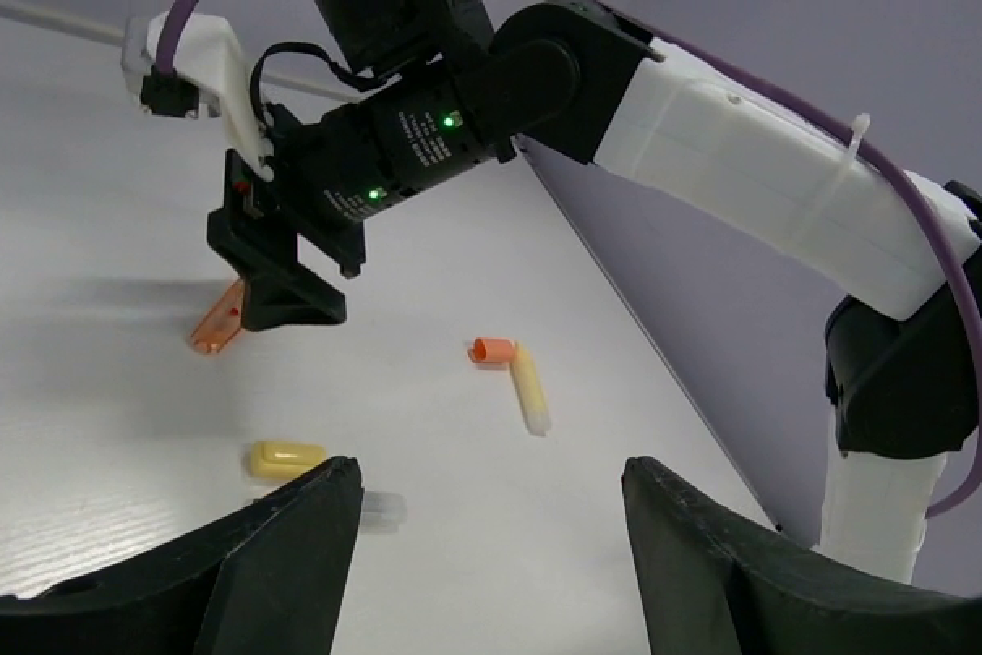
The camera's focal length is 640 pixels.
If crop_x is updated from the orange clip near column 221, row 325's center x to the orange cap near column 490, row 349's center x, does the crop move toward the left or right?
[a] right
[b] left

[a]

Which is horizontally closer to the image's right edge, the orange cap near column 490, row 349 or the orange clip?
[a] the orange clip
[b] the orange cap

[b]

